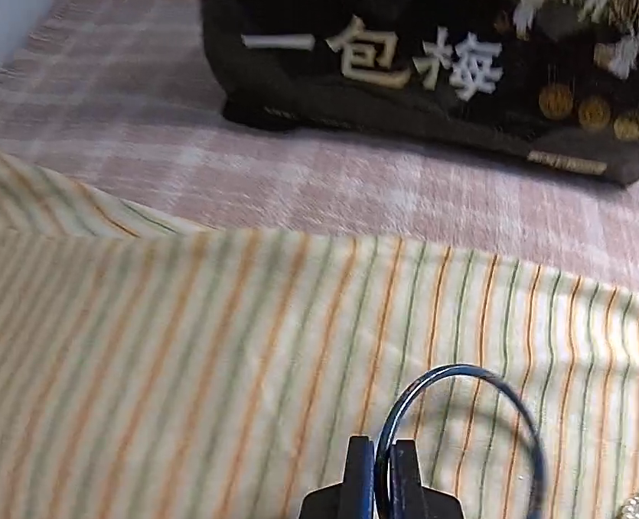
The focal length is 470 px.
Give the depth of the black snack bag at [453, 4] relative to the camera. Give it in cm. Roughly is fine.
That's 17 cm.

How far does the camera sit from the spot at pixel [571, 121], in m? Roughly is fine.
Its depth is about 0.20 m.

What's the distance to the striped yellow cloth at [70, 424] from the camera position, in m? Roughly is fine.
The striped yellow cloth at [70, 424] sits about 0.14 m away.

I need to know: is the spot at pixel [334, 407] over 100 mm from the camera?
yes

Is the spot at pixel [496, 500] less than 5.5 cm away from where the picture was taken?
no

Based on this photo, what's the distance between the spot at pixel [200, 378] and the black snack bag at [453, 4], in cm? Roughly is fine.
roughly 17 cm

